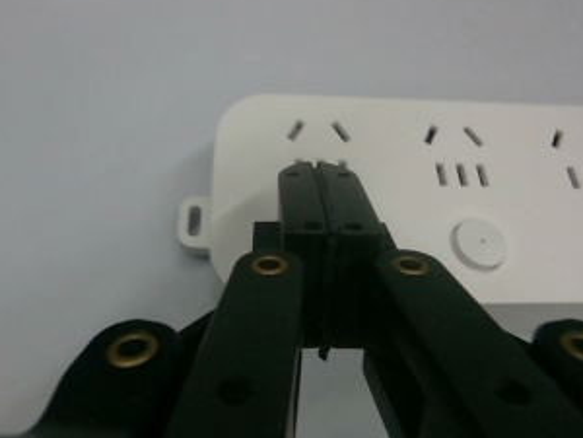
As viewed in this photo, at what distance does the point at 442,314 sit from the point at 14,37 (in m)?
0.203

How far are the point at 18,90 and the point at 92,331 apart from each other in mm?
106

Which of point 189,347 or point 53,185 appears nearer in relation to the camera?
point 189,347

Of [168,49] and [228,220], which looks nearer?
[228,220]

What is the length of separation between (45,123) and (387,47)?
0.148 m

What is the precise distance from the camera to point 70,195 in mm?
145

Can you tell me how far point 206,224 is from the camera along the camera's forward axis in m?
0.139

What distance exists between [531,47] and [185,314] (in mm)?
198

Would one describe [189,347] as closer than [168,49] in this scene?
Yes

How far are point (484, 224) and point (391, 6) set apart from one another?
136mm

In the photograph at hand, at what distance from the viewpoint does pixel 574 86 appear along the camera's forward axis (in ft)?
0.632

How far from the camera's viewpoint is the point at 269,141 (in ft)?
0.415

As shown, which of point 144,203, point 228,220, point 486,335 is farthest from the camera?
point 144,203

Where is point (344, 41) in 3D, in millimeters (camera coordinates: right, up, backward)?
(24, 81, -193)

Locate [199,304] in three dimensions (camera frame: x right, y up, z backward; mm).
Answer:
(-29, -27, -132)

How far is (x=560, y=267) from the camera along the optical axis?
0.117 metres

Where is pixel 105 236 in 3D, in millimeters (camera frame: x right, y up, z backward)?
(-62, -6, -140)

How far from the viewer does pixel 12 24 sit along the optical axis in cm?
18.1

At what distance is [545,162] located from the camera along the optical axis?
133 millimetres

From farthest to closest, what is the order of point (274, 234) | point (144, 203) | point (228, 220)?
point (144, 203) → point (228, 220) → point (274, 234)

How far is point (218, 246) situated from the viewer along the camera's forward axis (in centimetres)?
11.0

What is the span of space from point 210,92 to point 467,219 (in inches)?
4.37

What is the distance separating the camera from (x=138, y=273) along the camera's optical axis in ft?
0.442
